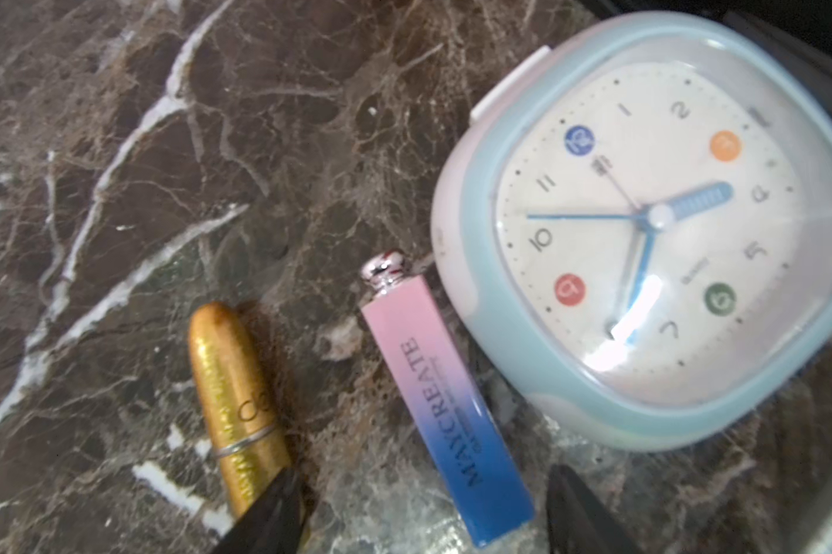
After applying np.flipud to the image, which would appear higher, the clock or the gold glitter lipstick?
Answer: The gold glitter lipstick
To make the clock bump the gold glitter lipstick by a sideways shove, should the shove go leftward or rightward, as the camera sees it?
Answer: Leftward
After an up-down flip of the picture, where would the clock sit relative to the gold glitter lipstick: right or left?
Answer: Right
